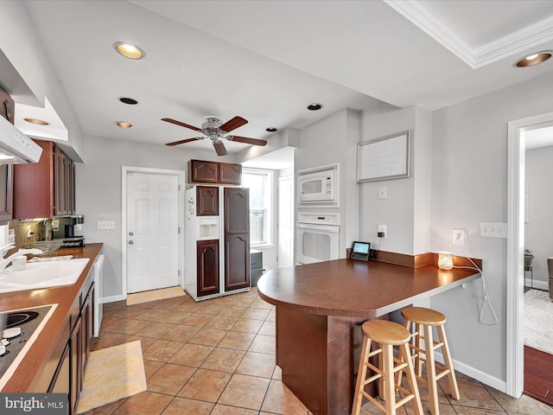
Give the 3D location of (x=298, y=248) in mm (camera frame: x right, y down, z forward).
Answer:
(276, 514, 3307)

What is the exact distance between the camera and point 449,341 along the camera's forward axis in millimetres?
2254

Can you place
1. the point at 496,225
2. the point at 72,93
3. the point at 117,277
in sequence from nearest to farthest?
the point at 496,225 < the point at 72,93 < the point at 117,277

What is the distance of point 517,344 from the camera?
1.90 metres

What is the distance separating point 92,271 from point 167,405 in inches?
50.2

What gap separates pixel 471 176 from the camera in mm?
2145

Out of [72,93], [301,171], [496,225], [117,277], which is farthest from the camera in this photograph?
[117,277]

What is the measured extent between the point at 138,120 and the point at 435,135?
3.20 meters

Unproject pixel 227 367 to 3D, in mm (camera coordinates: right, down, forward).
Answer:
(-423, 1389, 2287)

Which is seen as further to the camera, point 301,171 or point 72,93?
point 301,171

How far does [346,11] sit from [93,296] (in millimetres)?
2993

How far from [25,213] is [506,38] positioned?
3553 mm

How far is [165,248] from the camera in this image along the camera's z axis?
446 centimetres

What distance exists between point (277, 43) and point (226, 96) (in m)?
1.17

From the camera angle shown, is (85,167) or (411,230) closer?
(411,230)

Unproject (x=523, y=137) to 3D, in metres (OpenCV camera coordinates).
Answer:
(1.78, -0.50, 1.90)

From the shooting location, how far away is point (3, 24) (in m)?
1.10

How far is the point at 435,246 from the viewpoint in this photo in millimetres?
2381

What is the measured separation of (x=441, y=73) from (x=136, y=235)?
435 cm

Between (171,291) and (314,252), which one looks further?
(171,291)

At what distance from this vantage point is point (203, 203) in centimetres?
392

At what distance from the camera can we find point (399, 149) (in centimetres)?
241

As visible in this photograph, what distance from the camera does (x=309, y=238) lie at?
3.17m
